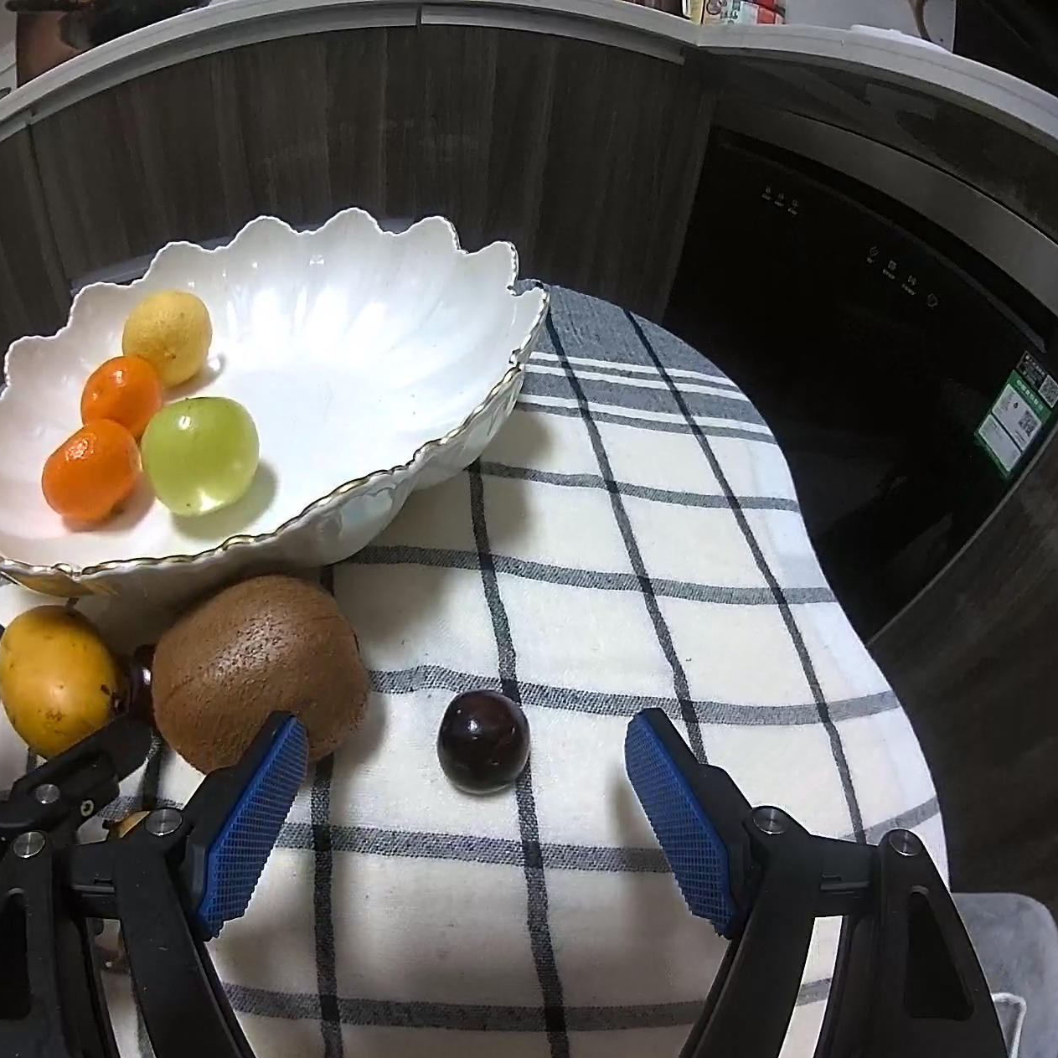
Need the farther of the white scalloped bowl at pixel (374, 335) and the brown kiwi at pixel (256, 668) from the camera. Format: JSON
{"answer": "white scalloped bowl"}
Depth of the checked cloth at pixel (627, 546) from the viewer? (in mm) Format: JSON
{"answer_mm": 201}
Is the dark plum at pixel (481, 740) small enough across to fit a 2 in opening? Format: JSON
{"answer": true}
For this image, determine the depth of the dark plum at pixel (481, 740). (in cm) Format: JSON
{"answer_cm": 13.2}
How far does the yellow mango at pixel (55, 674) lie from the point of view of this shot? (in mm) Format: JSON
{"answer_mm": 120}
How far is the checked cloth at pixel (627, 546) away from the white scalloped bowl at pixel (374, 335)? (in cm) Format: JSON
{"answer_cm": 18.2}
